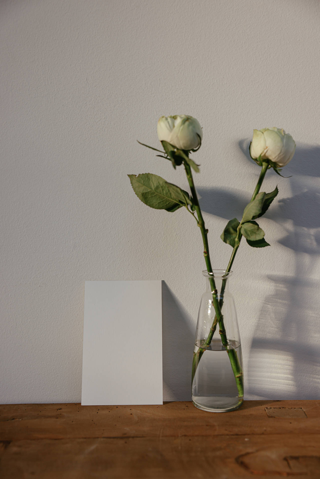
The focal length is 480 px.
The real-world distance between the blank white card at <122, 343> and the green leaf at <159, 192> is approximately 19.8 centimetres.
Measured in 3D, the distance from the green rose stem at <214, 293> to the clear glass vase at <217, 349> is 6.6 centimetres.
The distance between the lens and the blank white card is 60.6 centimetres.
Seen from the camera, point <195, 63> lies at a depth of 61.3 centimetres.
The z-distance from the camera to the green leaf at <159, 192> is 56.6 centimetres.
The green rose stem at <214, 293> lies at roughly 56.5 centimetres from the camera.
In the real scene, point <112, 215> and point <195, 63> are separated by 22.3 centimetres, point to point.
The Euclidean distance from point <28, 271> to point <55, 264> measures 3.6 centimetres.
